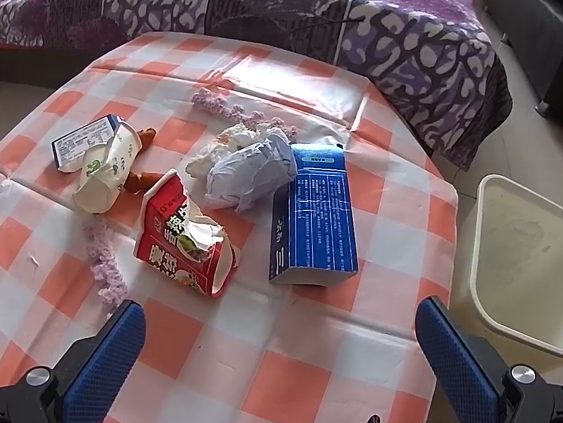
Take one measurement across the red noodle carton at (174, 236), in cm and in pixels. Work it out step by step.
Actual size ≈ 10.4 cm
Edges: (143, 198), (221, 292)
Size in pixels = √((221 - 143)² + (292 - 198)²) = 122 px
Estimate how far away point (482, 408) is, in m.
0.064
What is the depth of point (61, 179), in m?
0.360
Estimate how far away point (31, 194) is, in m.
0.343
